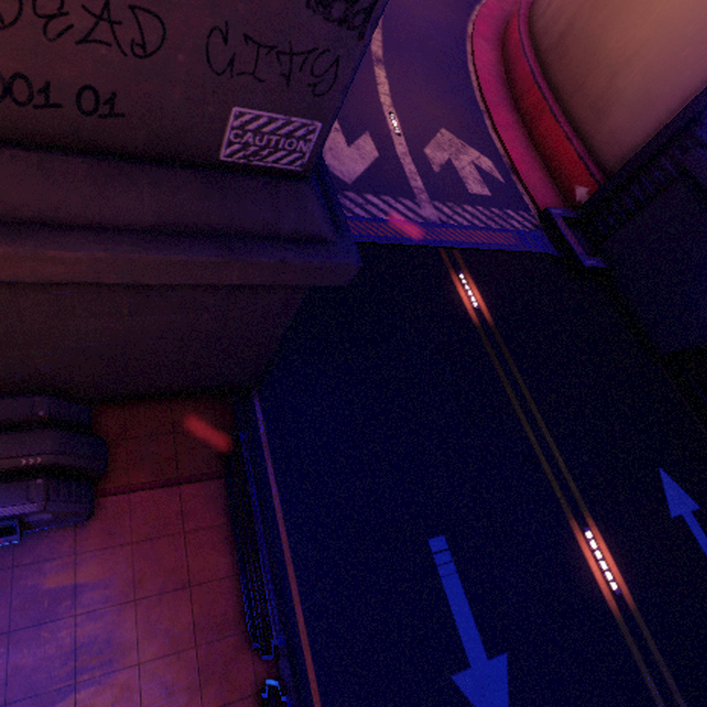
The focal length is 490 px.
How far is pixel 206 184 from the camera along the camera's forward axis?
466 centimetres

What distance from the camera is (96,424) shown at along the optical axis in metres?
7.27

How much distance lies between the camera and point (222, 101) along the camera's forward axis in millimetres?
4038

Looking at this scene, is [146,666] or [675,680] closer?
[146,666]

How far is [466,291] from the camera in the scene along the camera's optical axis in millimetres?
12842

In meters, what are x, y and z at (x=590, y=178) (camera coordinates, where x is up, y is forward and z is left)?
(6.01, 16.66, -7.99)

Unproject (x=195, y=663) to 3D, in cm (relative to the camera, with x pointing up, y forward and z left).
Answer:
(-394, 646, 205)

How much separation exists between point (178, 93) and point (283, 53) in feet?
3.10

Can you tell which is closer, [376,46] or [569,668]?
[569,668]

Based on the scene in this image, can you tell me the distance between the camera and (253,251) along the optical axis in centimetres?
502

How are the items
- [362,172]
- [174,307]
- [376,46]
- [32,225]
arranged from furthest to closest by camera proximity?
1. [376,46]
2. [362,172]
3. [174,307]
4. [32,225]

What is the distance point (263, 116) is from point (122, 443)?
5380mm

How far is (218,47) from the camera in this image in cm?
362

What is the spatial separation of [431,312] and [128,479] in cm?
761

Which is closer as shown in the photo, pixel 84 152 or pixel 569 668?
pixel 84 152

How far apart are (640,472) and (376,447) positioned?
22.5 ft

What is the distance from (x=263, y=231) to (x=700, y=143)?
14.3 metres

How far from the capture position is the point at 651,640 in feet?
32.4

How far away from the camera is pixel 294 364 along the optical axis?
375 inches

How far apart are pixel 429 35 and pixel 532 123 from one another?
21.9 feet

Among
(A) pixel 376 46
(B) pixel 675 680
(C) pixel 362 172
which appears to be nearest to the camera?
(B) pixel 675 680

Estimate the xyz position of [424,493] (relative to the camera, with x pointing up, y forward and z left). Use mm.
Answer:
(-2535, 9358, -1280)

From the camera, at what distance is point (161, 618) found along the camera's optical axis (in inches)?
257
